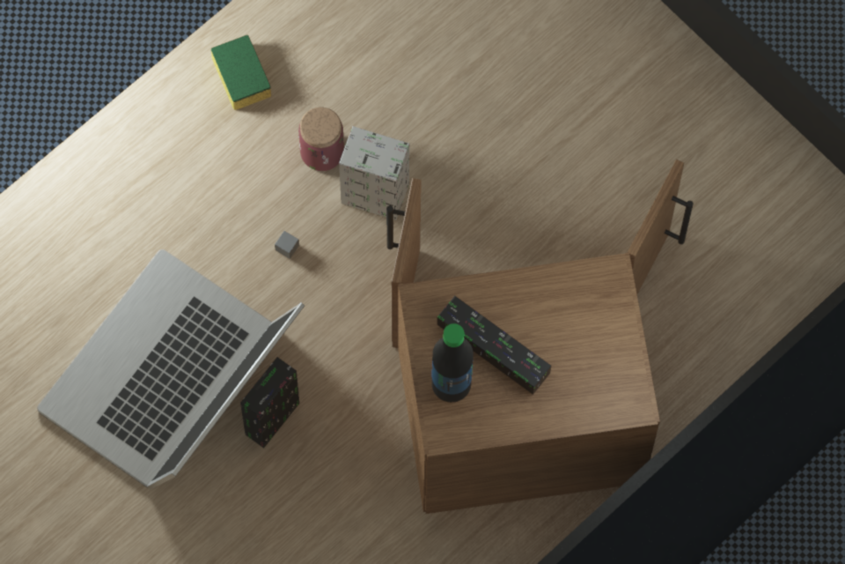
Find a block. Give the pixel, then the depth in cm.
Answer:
(287,244), 530.2 cm

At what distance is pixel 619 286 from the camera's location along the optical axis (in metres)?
4.978

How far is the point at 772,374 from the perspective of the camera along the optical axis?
5.057 metres

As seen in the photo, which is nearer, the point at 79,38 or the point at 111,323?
the point at 111,323

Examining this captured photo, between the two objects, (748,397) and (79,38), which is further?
(79,38)

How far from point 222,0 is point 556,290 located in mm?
1654

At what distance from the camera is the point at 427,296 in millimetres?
4970

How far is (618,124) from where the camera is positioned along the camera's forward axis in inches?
212.95

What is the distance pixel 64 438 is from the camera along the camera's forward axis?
5.217 m

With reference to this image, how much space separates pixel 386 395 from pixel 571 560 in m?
0.472

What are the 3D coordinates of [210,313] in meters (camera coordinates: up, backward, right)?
(-0.051, -5.277, -0.343)

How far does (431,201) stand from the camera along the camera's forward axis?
5.360 meters

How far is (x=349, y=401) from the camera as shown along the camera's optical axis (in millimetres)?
5241

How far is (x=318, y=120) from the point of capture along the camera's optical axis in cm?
528.6

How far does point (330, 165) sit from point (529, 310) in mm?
554

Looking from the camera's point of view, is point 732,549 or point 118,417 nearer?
point 118,417

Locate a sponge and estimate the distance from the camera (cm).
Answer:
(240, 72), 539.3 cm

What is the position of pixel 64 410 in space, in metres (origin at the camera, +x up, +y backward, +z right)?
(-0.205, -5.220, -0.574)

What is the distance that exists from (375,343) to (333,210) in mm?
241
